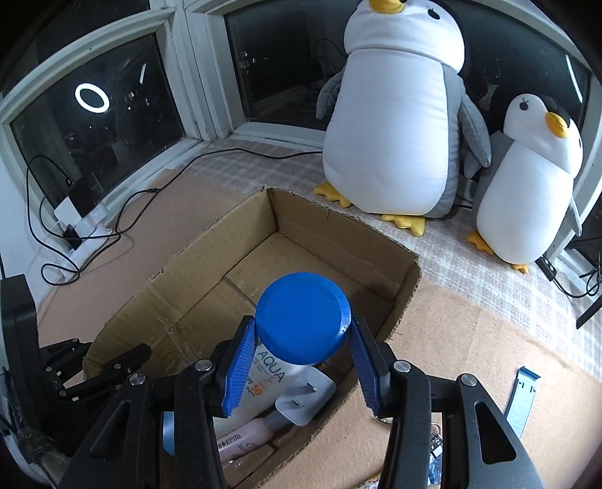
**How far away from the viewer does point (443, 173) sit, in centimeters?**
19.8 cm

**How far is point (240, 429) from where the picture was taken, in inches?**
5.0 in

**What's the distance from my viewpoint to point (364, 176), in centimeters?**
23.1 cm

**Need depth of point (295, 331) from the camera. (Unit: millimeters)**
109 mm

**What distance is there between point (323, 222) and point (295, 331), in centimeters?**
12.1 cm

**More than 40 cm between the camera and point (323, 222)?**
no

